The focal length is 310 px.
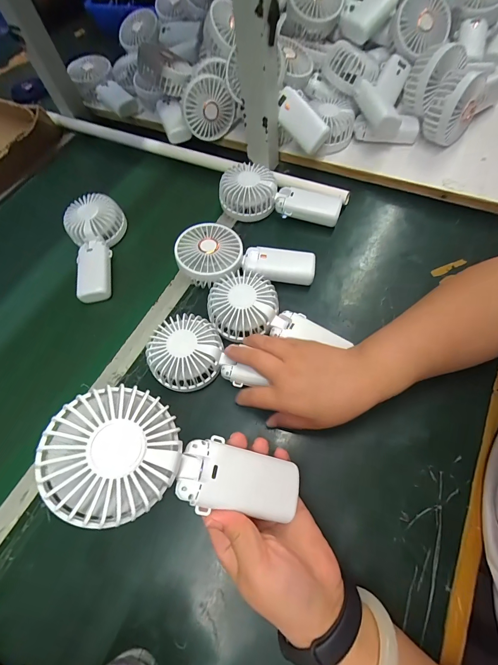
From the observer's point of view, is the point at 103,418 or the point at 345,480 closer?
the point at 103,418

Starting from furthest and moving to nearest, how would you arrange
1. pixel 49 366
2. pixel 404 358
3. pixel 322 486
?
1. pixel 49 366
2. pixel 322 486
3. pixel 404 358

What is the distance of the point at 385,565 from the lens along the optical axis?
288mm

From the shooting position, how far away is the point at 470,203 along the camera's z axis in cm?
44.7

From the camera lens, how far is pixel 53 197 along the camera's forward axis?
539mm

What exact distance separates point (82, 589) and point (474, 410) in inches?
17.21

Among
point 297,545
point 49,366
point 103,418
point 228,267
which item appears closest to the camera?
point 103,418

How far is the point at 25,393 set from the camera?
0.490 m

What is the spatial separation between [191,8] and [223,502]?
2.652ft

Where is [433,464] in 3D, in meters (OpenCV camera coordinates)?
(0.192, 0.137, 0.322)

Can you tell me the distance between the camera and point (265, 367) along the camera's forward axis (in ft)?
1.040

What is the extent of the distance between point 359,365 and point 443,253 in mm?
267

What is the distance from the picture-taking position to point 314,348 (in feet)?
1.038

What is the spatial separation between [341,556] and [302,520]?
85 mm

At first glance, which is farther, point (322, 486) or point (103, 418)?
point (322, 486)

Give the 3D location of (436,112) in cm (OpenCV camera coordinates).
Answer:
(27.1, -31.7, 44.6)

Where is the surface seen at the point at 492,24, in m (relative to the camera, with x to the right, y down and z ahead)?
(0.452, -0.573, 0.576)

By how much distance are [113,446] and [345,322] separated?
303 millimetres

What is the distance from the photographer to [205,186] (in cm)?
54.8

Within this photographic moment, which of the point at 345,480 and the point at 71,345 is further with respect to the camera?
the point at 71,345

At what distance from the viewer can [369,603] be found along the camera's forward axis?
23.9 centimetres

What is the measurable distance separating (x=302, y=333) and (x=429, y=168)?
348mm

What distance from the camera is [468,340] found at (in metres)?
0.304
